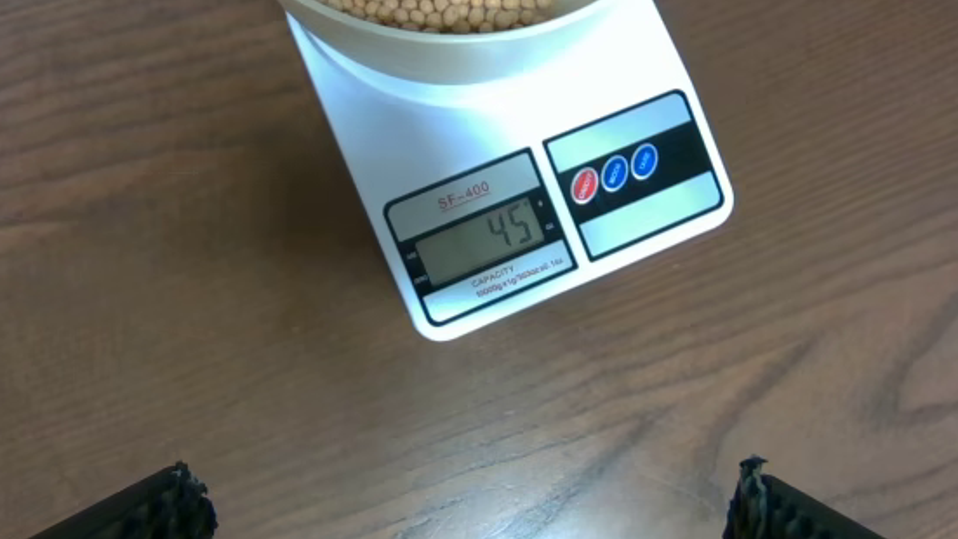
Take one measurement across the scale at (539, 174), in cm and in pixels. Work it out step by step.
Actual size ≈ 14.8 cm
Edges: (357, 184), (675, 52)
Size in pixels = √((675 - 357)² + (184 - 52)²) = 344 px
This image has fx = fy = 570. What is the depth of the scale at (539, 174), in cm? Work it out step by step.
Distance from the camera = focal length · actual size / size in pixels = 570 · 14.8 / 344 = 24.5 cm
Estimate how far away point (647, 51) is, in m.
0.243
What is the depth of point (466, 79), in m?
0.189
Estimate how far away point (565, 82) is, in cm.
24.0
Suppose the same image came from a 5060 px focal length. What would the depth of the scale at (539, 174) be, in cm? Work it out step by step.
Distance from the camera = focal length · actual size / size in pixels = 5060 · 14.8 / 344 = 217.7 cm
